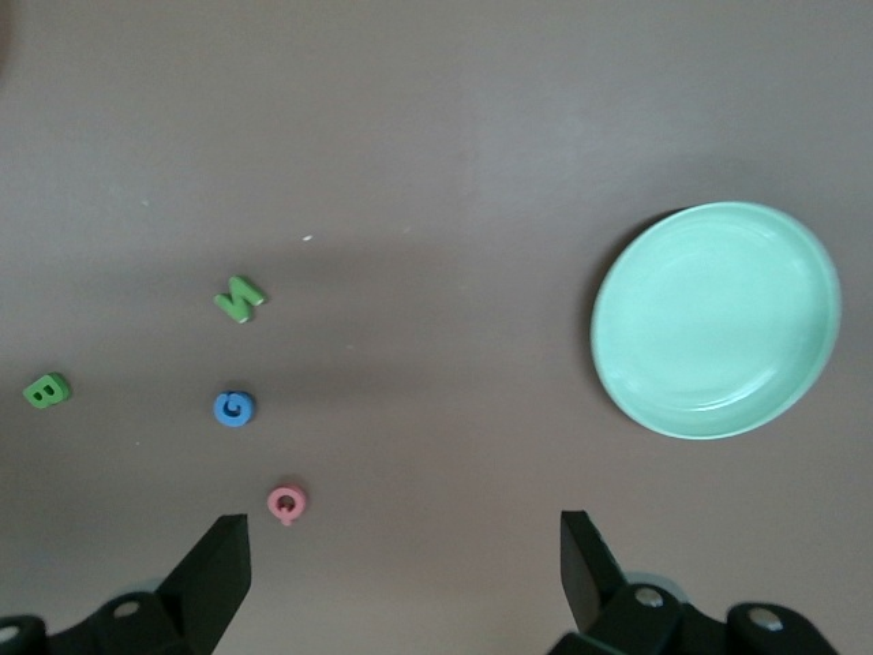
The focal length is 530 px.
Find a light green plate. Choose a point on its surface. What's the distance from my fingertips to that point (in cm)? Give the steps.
Where the fingertips would meet: at (404, 521), depth ≈ 16.4 cm
Light green plate: at (716, 319), depth ≈ 44.3 cm
Forward = object depth − fingertip depth = 44.3 − 16.4 = 27.9 cm
Right of the fingertips ≈ 24.5 cm
Down from the fingertips ≈ -6.8 cm
Total distance = √(forward² + right² + down²) = √(27.9² + 24.5² + (-6.8)²) = 37.7 cm
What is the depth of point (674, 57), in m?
0.402
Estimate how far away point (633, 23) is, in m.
0.397
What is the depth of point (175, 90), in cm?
40.6
